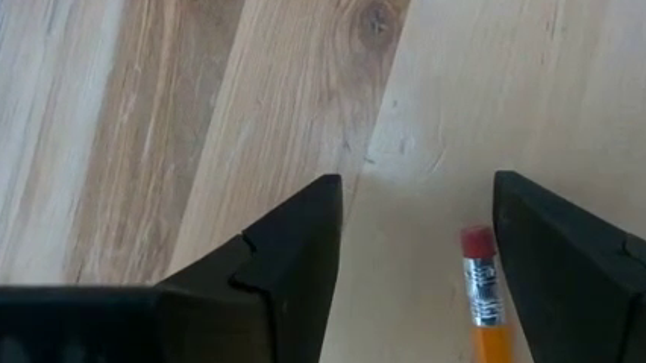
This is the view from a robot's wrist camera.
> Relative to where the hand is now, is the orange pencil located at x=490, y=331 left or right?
right
